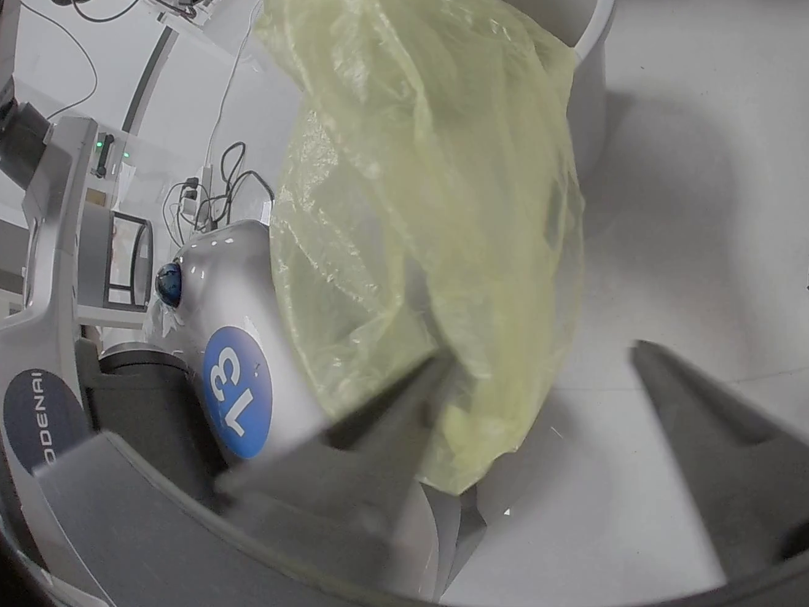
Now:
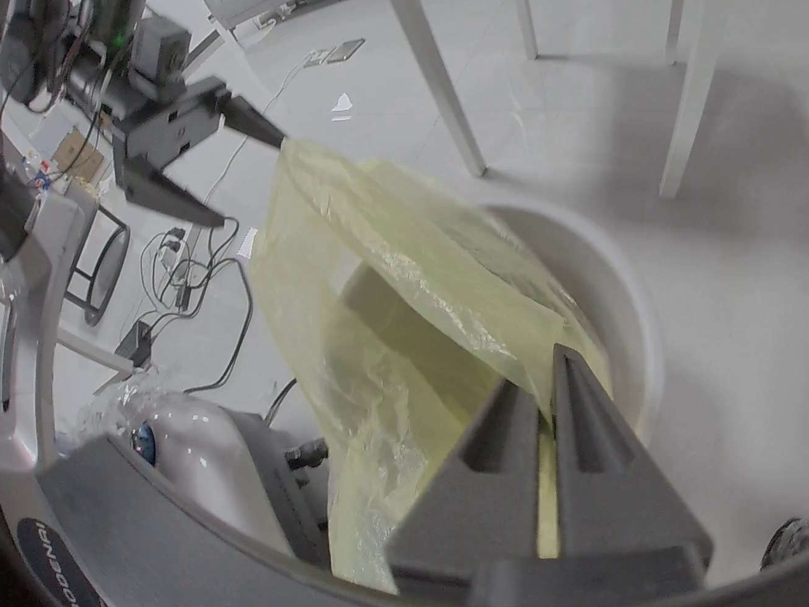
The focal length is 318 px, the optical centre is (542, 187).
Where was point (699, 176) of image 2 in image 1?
out of view
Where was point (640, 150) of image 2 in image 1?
out of view
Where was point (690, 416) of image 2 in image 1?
[693, 144]
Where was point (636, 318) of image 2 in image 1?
out of view
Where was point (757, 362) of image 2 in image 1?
[747, 91]
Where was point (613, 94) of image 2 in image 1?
out of view
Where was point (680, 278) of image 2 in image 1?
[655, 32]
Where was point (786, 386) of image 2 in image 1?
[783, 111]
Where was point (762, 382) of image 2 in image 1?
[757, 108]
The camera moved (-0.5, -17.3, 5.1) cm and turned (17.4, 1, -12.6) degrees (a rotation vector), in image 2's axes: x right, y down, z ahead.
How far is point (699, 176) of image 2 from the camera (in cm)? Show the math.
In image 1: out of view, so can't triangulate
Depth by eye ≈ 49.6 cm
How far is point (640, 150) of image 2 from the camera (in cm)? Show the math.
In image 1: out of view, so can't triangulate
Depth by eye ≈ 54.6 cm
